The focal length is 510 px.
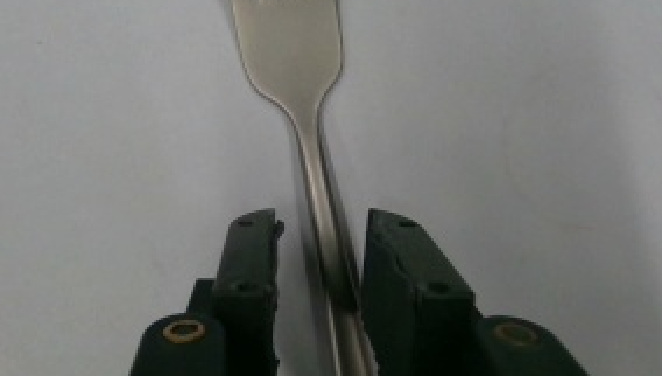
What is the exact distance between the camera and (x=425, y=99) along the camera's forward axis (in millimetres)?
124

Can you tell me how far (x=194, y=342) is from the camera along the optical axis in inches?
2.39

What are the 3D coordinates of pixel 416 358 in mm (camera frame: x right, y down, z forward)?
(12, 24, 72)

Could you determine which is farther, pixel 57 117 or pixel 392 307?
pixel 57 117

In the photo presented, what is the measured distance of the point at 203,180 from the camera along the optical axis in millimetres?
116

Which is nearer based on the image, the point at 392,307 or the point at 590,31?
the point at 392,307

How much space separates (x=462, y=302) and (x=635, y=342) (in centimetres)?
7.9

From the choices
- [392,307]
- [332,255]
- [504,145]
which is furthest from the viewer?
[504,145]

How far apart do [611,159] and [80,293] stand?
5.05 inches

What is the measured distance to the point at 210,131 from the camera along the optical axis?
0.385 ft

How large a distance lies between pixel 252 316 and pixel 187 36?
0.077m

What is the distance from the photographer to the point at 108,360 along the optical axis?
11.1 cm

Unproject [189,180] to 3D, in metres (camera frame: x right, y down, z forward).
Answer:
(-0.033, -0.002, 0.116)

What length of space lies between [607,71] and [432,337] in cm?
9.0

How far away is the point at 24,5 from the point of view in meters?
0.114

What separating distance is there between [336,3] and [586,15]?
0.193ft

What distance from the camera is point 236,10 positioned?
0.119 meters

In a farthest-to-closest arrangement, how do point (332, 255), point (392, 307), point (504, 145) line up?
point (504, 145), point (332, 255), point (392, 307)

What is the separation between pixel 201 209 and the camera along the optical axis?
116 millimetres

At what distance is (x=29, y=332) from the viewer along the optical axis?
10.9 cm

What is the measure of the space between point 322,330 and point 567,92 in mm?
81

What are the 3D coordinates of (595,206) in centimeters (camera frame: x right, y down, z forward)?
(6.1, 0.5, 12.6)
